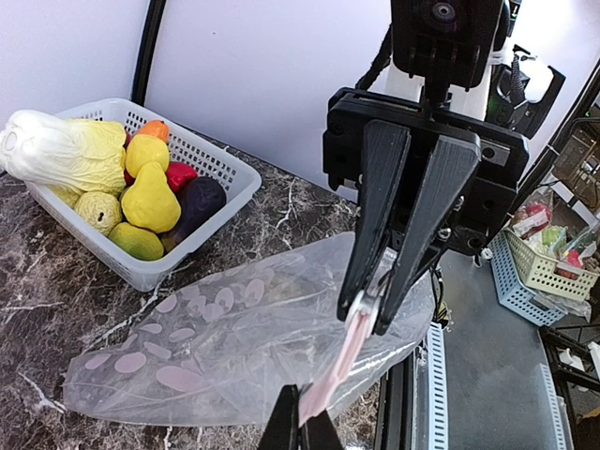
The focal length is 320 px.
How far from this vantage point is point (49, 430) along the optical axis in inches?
8.27

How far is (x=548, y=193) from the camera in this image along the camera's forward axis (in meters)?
0.67

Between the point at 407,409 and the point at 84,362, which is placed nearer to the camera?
the point at 84,362

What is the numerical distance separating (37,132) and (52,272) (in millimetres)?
189

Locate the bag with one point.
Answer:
(225, 337)

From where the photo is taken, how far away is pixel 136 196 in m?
0.35

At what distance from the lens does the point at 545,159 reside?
1.946 feet

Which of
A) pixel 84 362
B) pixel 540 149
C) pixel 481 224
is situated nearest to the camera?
pixel 481 224

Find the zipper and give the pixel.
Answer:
[342, 361]

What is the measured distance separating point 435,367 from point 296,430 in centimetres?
48.1

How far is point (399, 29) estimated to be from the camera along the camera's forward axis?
0.304 ft

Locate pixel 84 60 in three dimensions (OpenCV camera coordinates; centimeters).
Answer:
(-43.6, -34.9, 51.7)

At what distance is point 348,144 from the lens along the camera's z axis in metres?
0.15

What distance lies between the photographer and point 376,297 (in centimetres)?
10.8

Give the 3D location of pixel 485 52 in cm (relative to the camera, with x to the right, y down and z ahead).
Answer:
(6.5, -5.9, 8.4)

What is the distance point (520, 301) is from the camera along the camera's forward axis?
0.62 metres

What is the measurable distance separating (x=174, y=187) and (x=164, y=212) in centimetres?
9.8

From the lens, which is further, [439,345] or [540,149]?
[540,149]

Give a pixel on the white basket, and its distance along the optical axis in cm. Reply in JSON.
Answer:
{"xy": [159, 272], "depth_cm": 29.8}

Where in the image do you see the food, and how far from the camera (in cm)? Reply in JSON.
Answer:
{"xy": [150, 197], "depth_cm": 35.4}

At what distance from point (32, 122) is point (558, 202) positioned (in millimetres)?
1079
